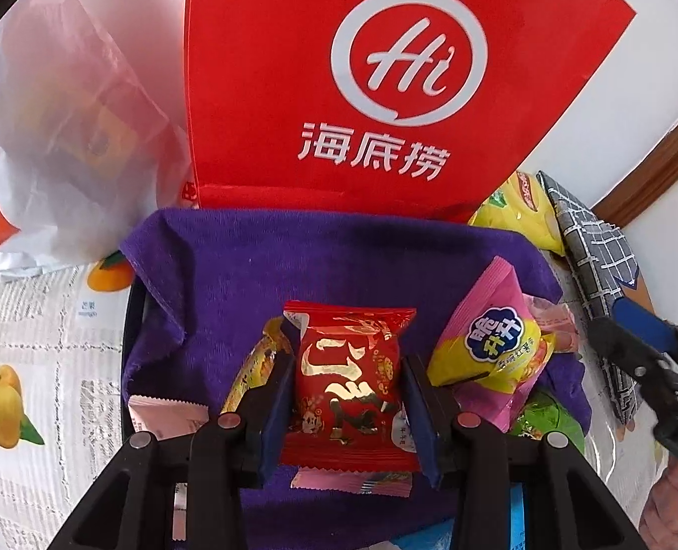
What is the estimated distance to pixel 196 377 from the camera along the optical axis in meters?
0.162

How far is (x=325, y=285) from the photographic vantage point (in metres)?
0.216

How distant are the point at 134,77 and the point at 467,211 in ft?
0.893

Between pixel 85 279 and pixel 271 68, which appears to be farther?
pixel 85 279

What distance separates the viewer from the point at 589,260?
0.270 m

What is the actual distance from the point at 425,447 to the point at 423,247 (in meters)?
0.191

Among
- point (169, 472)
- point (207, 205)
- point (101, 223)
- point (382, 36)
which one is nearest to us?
point (169, 472)

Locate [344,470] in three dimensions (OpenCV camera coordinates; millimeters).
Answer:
(2, 69, 92)

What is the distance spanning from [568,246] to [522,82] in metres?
0.265

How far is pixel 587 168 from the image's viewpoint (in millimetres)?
355

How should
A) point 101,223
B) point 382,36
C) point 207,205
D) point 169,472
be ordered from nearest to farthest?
point 169,472, point 382,36, point 101,223, point 207,205

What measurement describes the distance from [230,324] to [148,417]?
0.084 meters

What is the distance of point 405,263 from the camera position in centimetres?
24.1

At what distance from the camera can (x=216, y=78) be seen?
0.119 meters

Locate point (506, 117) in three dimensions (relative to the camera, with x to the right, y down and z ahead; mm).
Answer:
(103, -100, 152)

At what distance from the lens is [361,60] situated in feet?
0.404

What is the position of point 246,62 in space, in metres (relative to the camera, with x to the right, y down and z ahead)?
(-0.045, -0.101, 0.115)

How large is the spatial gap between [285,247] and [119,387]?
150 mm

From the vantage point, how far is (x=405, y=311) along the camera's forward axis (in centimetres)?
12.6

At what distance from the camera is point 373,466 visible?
92 mm

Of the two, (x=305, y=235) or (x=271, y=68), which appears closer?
(x=271, y=68)

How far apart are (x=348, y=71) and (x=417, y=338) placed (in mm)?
179
